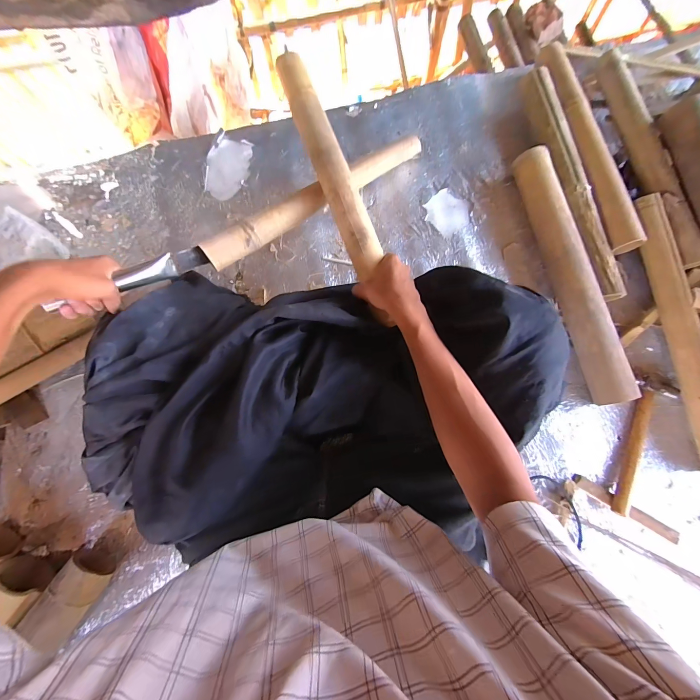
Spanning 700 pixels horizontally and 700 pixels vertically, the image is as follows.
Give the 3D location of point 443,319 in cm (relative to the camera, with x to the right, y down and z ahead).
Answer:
(13.9, -4.4, 45.7)

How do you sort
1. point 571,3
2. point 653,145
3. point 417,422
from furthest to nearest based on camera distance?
point 571,3 > point 653,145 > point 417,422

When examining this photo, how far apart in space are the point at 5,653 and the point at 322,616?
8.75 inches

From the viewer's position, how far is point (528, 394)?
409 millimetres

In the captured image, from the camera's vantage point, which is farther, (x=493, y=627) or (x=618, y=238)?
(x=618, y=238)

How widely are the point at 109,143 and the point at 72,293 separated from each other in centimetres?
148.7

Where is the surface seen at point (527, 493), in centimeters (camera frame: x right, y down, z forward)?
(19.6, 15.9, 34.1)

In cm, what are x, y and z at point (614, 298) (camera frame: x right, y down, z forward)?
(51.1, -9.9, 59.9)

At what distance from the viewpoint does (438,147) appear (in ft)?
2.350

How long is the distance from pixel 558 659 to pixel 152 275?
24.53 inches

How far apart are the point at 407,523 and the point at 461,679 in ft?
0.552

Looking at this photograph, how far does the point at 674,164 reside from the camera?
0.608 metres

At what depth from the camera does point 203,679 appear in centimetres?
22.2

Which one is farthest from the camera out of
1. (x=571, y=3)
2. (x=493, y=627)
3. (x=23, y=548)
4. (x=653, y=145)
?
(x=571, y=3)

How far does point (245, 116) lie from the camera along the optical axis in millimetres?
1147

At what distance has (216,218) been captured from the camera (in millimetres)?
701

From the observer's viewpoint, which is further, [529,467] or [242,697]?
[529,467]

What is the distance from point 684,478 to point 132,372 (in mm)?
929

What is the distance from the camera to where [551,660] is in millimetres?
202

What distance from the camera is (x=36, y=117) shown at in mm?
1277

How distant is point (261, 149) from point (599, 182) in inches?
28.51

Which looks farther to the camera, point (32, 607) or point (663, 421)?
point (663, 421)

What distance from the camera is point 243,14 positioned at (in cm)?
101.7
